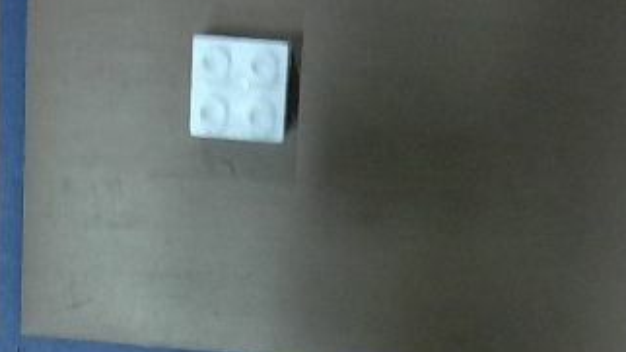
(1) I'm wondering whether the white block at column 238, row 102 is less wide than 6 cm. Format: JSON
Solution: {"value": true}
